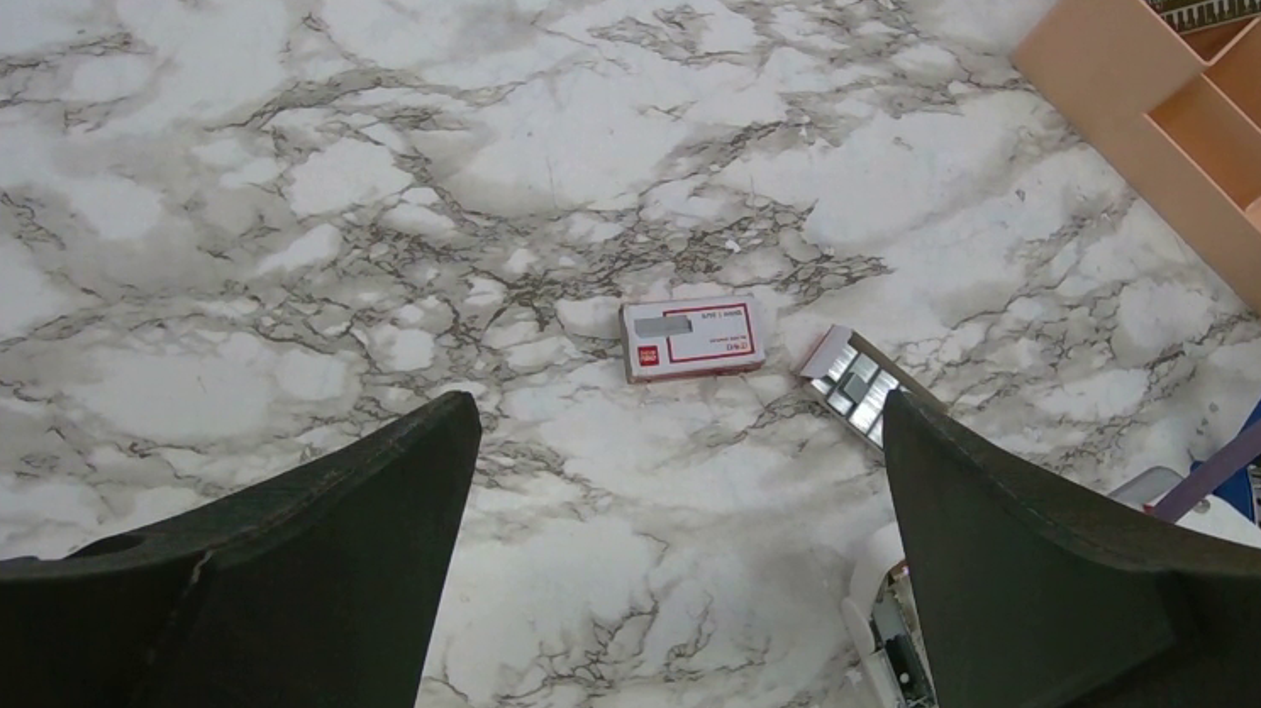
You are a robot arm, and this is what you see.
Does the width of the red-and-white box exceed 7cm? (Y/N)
N
